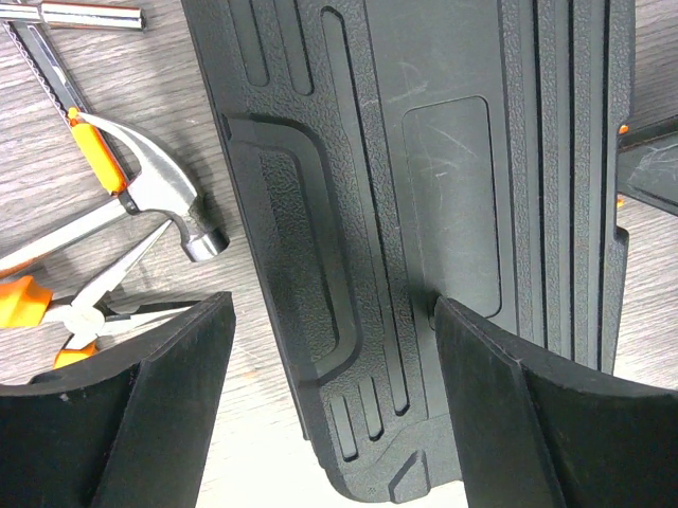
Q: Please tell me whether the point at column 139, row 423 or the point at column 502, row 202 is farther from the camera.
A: the point at column 502, row 202
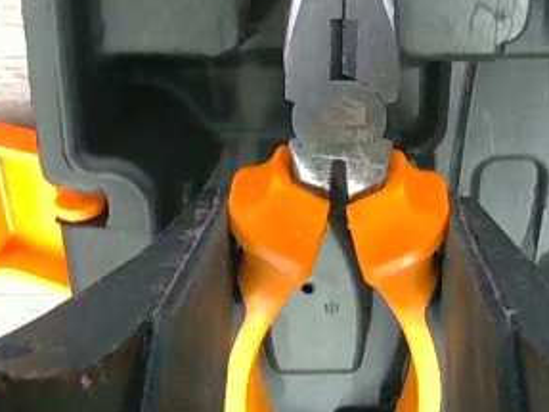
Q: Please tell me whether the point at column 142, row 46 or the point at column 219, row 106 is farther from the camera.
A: the point at column 219, row 106
